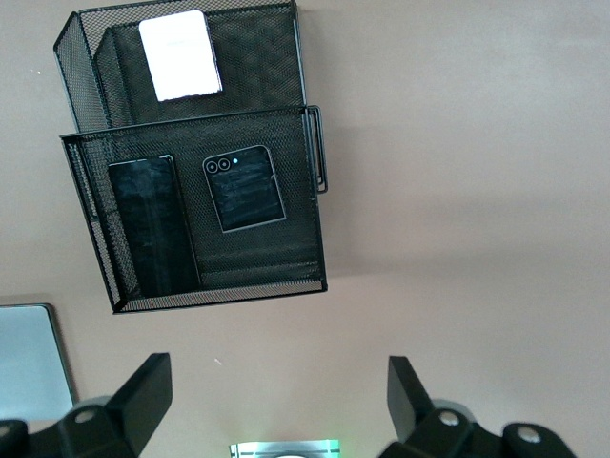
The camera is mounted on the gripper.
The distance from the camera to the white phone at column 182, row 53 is 41 cm.
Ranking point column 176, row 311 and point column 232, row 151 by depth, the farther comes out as point column 176, row 311.
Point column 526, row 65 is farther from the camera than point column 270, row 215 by 9 cm.
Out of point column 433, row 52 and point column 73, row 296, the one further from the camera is point column 73, row 296.
